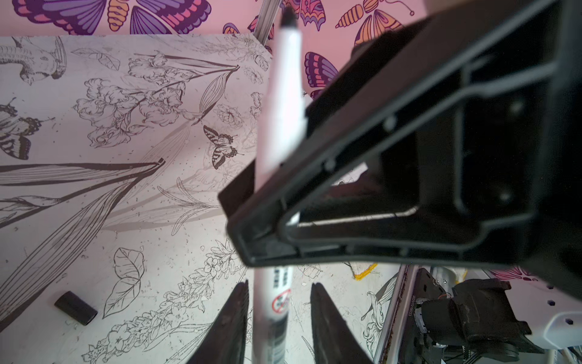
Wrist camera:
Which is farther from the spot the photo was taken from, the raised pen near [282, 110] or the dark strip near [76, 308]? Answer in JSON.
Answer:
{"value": "dark strip"}
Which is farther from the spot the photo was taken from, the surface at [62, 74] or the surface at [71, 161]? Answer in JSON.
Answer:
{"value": "surface at [62, 74]"}
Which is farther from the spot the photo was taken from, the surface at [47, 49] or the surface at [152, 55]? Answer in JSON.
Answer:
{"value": "surface at [152, 55]"}
